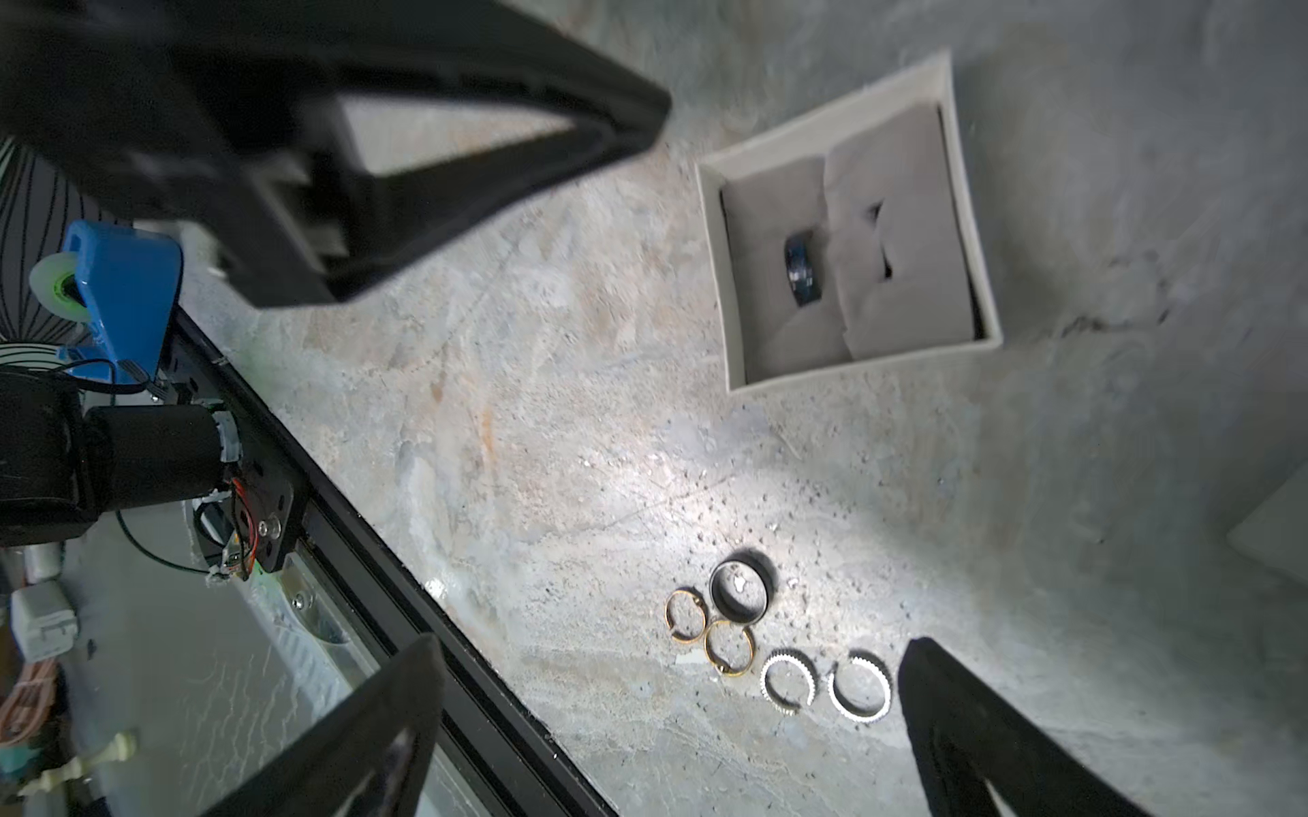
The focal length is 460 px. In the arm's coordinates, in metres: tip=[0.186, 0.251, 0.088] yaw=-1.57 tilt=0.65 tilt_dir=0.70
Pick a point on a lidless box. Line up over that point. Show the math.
Lidless box: at (859, 365)
Going straight down, the gripper lands at: (768, 552)
Error right in the picture ≈ 0.032 m
Error up in the picture ≈ 0.064 m
Picture right, in the arm's axes = (cos(yaw), sin(yaw)) = (cos(-1.57), sin(-1.57)) = (0.001, -1.000)
Picture up, in the arm's axes = (-sin(yaw), cos(yaw)) = (1.000, 0.001)
Move = error right × picture right + error up × picture up = 0.032 × (0.001, -1.000) + 0.064 × (1.000, 0.001) = (0.064, -0.032) m
Target = tip + move = (0.186, 0.251) + (0.064, -0.032) = (0.250, 0.219) m
Length of the move = √(0.064² + (-0.032)²) = 0.072 m
Lined up before moving (within 0.02 m)? 0.072 ≥ 0.02, so no
